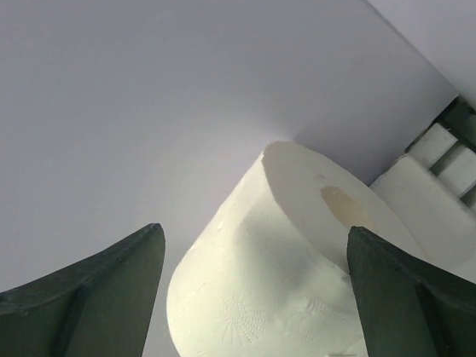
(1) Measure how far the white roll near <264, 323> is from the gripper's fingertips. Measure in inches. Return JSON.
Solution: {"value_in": 1.4}
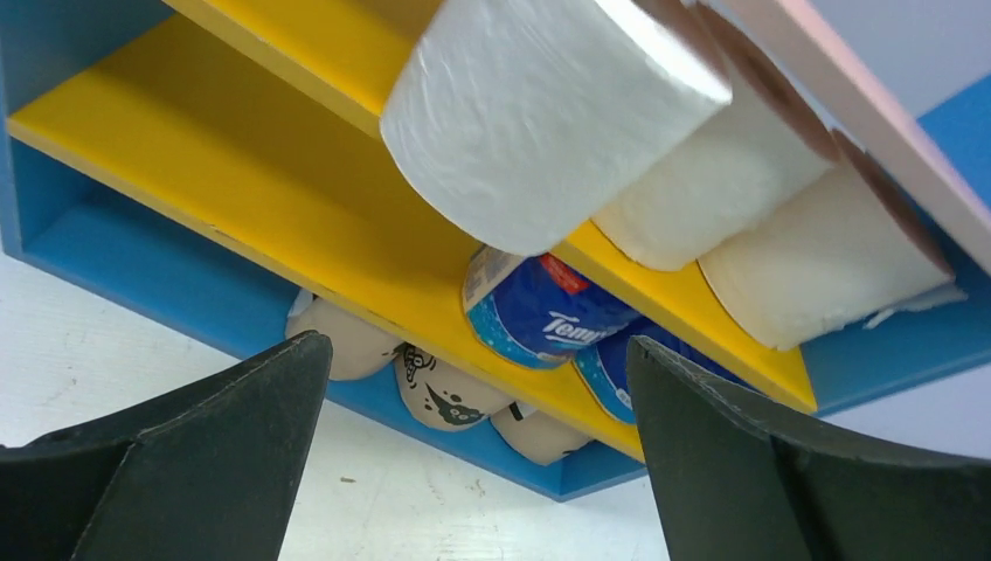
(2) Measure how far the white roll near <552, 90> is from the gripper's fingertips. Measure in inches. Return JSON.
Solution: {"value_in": 3.5}
